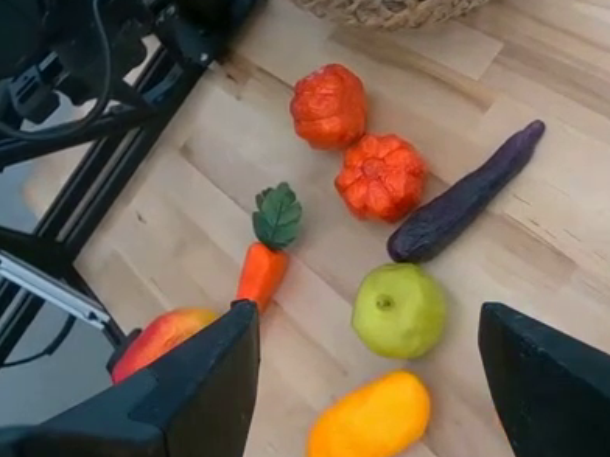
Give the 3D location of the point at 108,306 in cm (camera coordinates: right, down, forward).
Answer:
(-23.2, 9.3, 60.5)

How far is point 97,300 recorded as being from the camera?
61.7 centimetres

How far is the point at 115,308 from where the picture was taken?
0.600 m

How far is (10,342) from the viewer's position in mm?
666

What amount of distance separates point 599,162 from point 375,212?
7.15 inches

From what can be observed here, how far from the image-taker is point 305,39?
1.855ft

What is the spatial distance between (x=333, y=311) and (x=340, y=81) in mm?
209

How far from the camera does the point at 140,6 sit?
387 mm

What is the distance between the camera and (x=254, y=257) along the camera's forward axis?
18.88 inches

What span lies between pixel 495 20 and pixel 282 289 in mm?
325

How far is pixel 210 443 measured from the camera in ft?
0.239

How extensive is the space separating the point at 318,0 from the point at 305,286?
257mm

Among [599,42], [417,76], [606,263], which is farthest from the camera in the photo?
[417,76]

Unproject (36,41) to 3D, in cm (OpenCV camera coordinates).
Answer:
(-16.8, -11.8, 32.4)

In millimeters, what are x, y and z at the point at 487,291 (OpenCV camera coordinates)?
(150, 51, 403)

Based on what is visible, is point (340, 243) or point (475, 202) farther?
point (340, 243)

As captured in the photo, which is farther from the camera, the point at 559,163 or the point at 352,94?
the point at 352,94

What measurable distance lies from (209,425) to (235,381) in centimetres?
1.2

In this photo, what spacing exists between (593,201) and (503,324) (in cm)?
34.9

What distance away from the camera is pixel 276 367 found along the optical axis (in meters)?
0.478

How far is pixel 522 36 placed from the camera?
0.445 metres

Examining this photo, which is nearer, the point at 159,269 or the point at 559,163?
the point at 559,163

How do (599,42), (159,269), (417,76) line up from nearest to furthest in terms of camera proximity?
(599,42), (417,76), (159,269)
